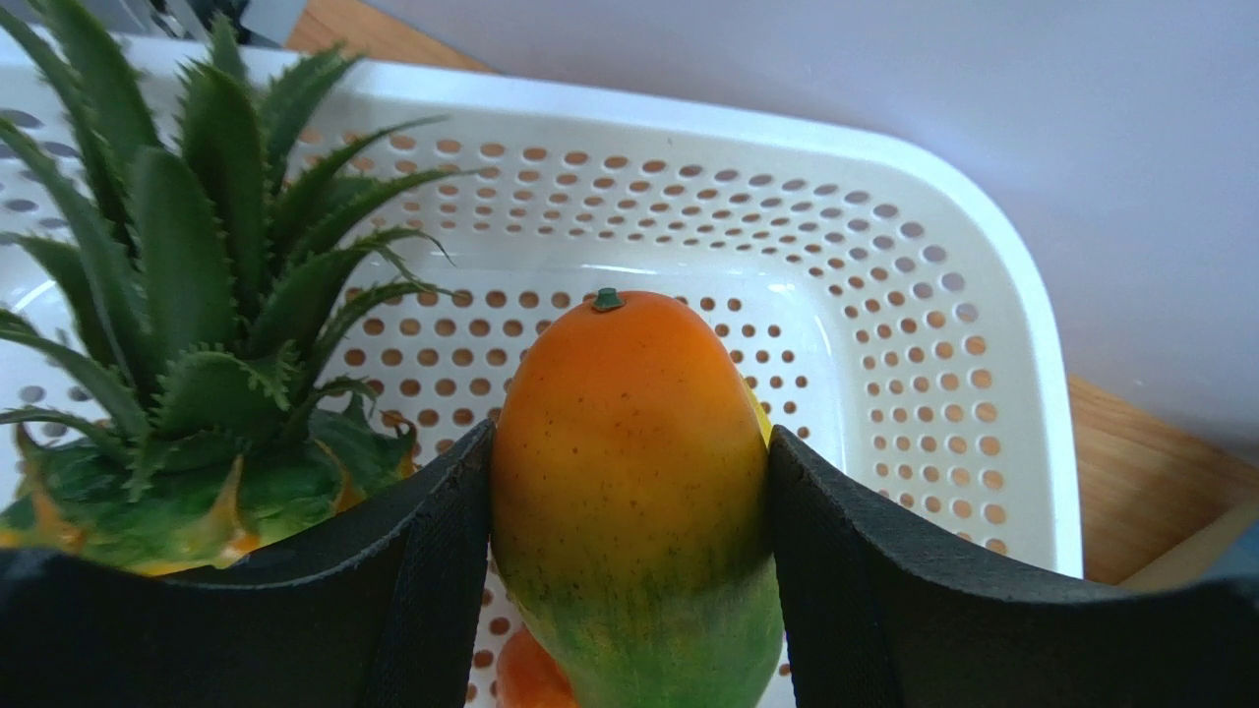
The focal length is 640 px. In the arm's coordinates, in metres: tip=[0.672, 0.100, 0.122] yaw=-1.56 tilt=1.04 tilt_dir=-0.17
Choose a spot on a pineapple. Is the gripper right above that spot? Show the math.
Pineapple: at (178, 294)
Spot straight below the gripper: (635, 441)
Offset right in the picture ≈ -0.091 m
Offset up in the picture ≈ 0.025 m
Picture right, in the arm's axes = (cos(yaw), sin(yaw)) = (cos(-1.56), sin(-1.56)) = (0.011, -1.000)
Picture up, in the arm's axes = (-sin(yaw), cos(yaw)) = (1.000, 0.011)
Move = offset right × picture right + offset up × picture up = -0.091 × (0.011, -1.000) + 0.025 × (1.000, 0.011) = (0.024, 0.091) m
New position = tip + move = (0.672, 0.100) + (0.024, 0.091) = (0.696, 0.191) m
Distance to move = √(0.024² + 0.091²) = 0.094 m
Lined up (within 0.02 m)? 0.094 ≥ 0.02, so no
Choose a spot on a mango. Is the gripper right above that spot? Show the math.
Mango: at (635, 370)
Spot straight below the gripper: (635, 441)
Offset right in the picture ≈ -0.007 m
Offset up in the picture ≈ 0.014 m
Picture right, in the arm's axes = (cos(yaw), sin(yaw)) = (cos(-1.56), sin(-1.56)) = (0.011, -1.000)
Picture up, in the arm's axes = (-sin(yaw), cos(yaw)) = (1.000, 0.011)
Move = offset right × picture right + offset up × picture up = -0.007 × (0.011, -1.000) + 0.014 × (1.000, 0.011) = (0.014, 0.007) m
New position = tip + move = (0.672, 0.100) + (0.014, 0.007) = (0.686, 0.107) m
Distance to move = √(0.014² + 0.007²) = 0.016 m
Lined up (within 0.02 m)? 0.016 < 0.02, so yes
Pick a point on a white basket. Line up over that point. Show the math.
White basket: at (945, 221)
Spot straight below the gripper: (635, 441)
Offset right in the picture ≈ 0.109 m
Offset up in the picture ≈ 0.072 m
Picture right, in the arm's axes = (cos(yaw), sin(yaw)) = (cos(-1.56), sin(-1.56)) = (0.011, -1.000)
Picture up, in the arm's axes = (-sin(yaw), cos(yaw)) = (1.000, 0.011)
Move = offset right × picture right + offset up × picture up = 0.109 × (0.011, -1.000) + 0.072 × (1.000, 0.011) = (0.073, -0.108) m
New position = tip + move = (0.672, 0.100) + (0.073, -0.108) = (0.745, -0.008) m
Distance to move = √(0.073² + (-0.108)²) = 0.130 m
Already lined up (within 0.02 m)? 0.130 ≥ 0.02, so no
